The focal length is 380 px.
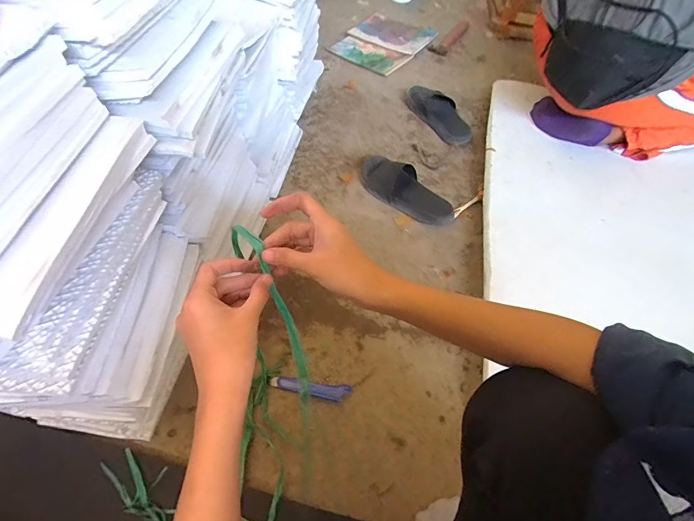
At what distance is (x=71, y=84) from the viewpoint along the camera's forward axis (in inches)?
15.85

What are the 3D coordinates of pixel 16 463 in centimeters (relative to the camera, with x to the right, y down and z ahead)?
(-50.5, 30.9, 58.4)

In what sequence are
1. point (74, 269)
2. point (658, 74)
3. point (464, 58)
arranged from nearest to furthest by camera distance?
point (74, 269) < point (658, 74) < point (464, 58)

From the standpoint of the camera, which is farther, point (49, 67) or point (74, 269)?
point (74, 269)

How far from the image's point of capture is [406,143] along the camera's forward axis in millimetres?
1097

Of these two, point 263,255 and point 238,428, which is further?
point 263,255

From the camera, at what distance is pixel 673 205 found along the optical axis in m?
0.947

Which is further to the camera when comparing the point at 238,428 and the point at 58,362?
the point at 58,362

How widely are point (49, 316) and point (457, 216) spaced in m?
0.789

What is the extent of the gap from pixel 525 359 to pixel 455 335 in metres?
0.057

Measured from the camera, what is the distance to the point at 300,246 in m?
0.374

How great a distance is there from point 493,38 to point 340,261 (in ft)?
5.088

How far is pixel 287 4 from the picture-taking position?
853 mm

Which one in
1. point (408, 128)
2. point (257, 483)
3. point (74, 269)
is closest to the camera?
point (74, 269)

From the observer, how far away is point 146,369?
20.02 inches

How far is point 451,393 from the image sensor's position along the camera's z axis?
27.13 inches

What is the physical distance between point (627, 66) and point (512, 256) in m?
0.453

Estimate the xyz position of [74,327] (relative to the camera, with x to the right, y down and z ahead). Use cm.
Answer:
(-29.7, 7.3, 41.8)

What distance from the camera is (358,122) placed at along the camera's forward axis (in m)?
1.148

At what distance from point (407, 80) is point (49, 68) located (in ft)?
3.763

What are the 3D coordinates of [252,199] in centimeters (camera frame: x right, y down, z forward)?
(-21.0, -13.5, 84.8)

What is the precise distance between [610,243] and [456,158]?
16.91 inches

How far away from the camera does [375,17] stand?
1.551 meters
